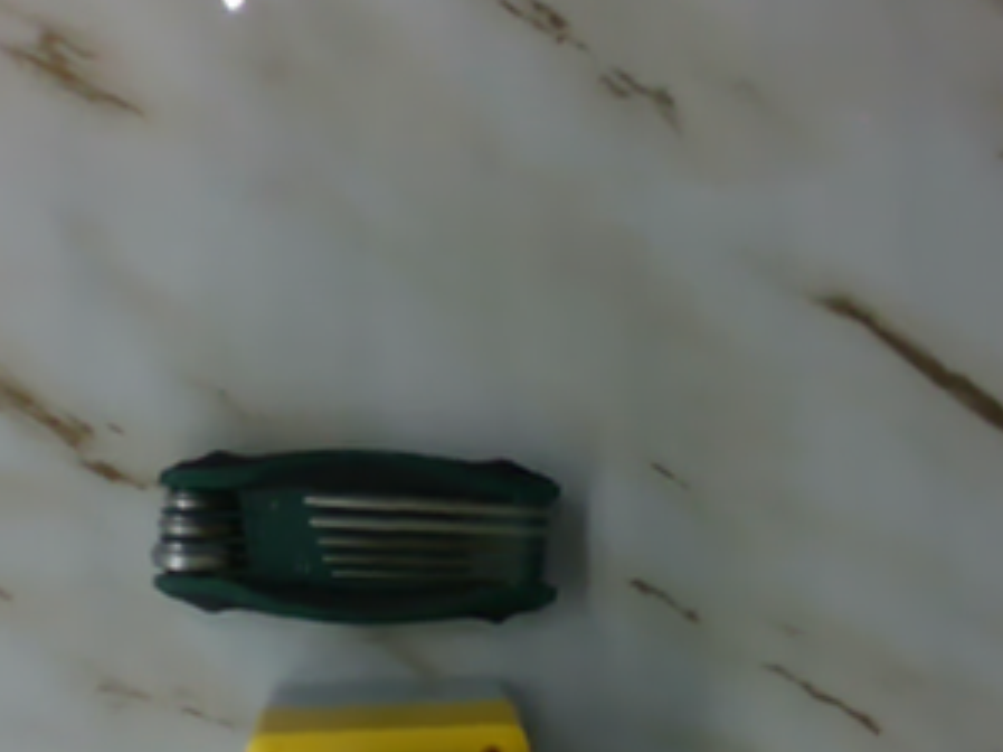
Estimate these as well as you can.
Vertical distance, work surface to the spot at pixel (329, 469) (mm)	16
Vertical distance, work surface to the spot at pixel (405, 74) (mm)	0
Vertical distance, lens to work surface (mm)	437
